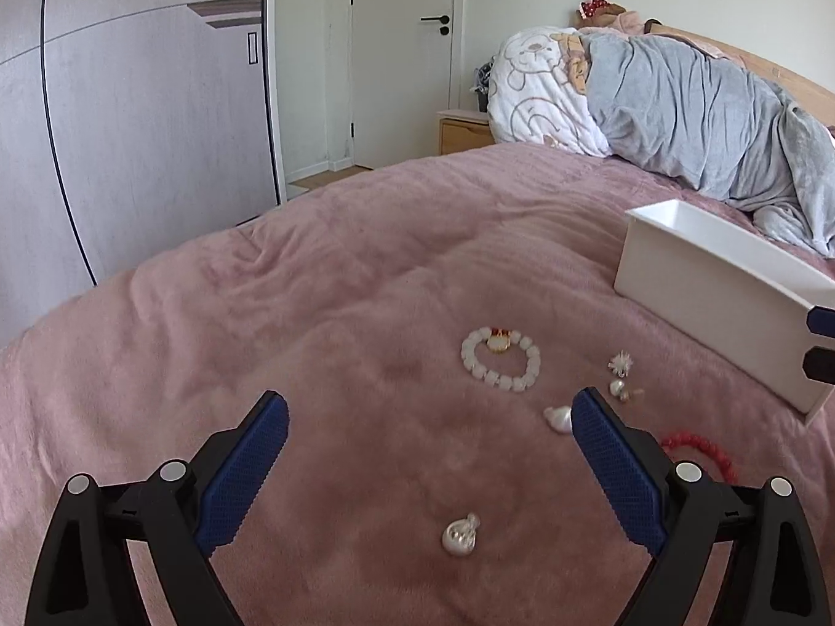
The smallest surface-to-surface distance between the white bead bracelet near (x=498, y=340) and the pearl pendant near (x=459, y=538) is 101 mm.
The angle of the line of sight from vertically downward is 50 degrees.
